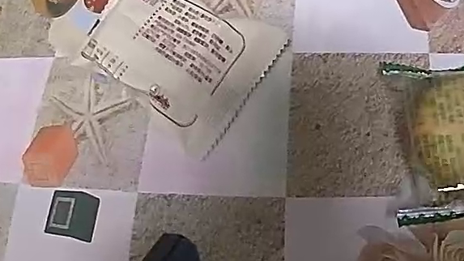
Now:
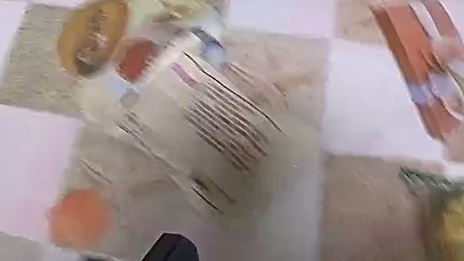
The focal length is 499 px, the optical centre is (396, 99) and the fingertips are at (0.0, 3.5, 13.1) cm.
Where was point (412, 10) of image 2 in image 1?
out of view
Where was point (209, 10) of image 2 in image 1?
out of view
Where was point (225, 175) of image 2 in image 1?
[186, 88]
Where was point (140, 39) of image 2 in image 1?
out of view
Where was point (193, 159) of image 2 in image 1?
[154, 76]
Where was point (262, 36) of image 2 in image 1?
out of view
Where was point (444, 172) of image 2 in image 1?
[428, 63]
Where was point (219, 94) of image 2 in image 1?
[178, 7]
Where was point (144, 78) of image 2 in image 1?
[108, 6]
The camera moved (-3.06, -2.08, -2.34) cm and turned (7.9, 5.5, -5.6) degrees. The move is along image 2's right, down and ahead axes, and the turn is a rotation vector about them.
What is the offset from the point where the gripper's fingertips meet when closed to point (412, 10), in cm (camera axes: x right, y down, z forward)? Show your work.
In image 1: out of view, so can't triangulate
Estimated depth ≈ 30.2 cm
Right of the camera = (x − centre x) × depth / focal length = (412 − 396) × 30.2 / 499 = 1.0 cm
Down from the camera = (y − centre y) × depth / focal length = (10 − 99) × 30.2 / 499 = -5.4 cm
Offset = (right, down, depth) − fingertips = (1.0, -5.4, 30.2) − (0.0, 3.5, 13.1) = (1.0, -8.9, 17.1) cm
Would the fingertips close on that exact spot? no
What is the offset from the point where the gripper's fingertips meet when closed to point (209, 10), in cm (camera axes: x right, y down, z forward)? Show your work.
In image 1: out of view, so can't triangulate
Estimated depth ≈ 26.2 cm
Right of the camera ≈ -10.5 cm
Down from the camera ≈ -5.0 cm
Offset = (right, down, depth) − fingertips = (-10.5, -5.0, 26.2) − (0.0, 3.5, 13.1) = (-10.5, -8.5, 13.1) cm
Would the fingertips close on that exact spot? no
